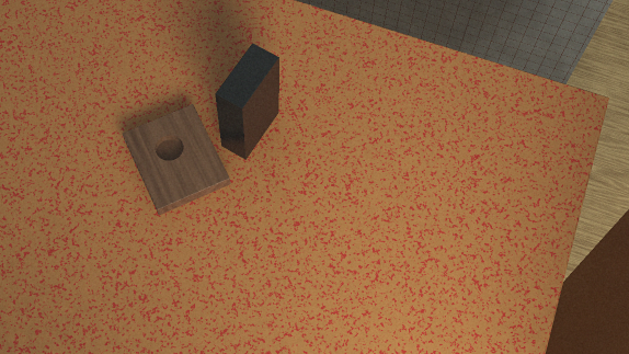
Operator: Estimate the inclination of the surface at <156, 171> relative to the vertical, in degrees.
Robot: 90
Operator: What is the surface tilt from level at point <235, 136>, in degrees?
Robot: 90
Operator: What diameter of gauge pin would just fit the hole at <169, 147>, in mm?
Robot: 29
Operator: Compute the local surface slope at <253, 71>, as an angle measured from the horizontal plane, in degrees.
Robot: 0
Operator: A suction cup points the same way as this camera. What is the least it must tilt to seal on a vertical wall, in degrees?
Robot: 66
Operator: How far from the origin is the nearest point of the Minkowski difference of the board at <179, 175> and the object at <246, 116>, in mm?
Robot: 9
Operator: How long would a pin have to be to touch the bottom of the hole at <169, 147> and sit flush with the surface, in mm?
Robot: 10
